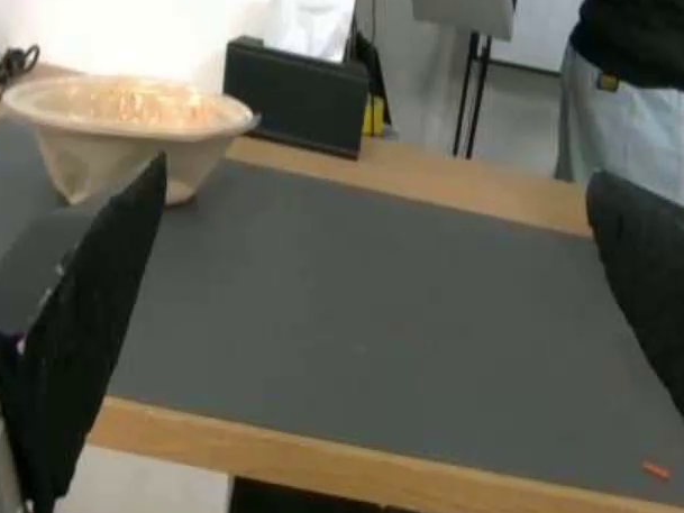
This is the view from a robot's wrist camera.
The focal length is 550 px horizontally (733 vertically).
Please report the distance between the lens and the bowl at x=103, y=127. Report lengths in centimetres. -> 40.1
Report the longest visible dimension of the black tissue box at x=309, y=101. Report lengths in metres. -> 0.191
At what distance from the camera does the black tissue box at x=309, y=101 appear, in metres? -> 0.744
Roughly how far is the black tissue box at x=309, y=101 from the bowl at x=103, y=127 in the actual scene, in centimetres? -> 37.4
